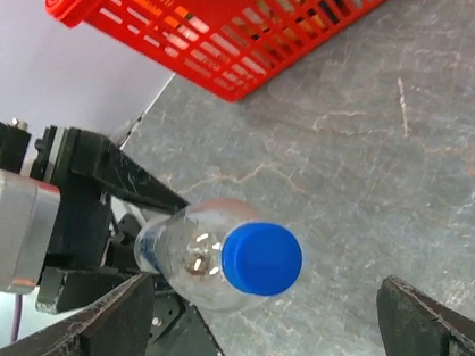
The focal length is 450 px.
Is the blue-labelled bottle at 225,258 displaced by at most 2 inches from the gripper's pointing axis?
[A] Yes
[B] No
[A]
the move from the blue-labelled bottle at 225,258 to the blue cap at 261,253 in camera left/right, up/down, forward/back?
0.6 inches right / 0.1 inches up / 0.2 inches back
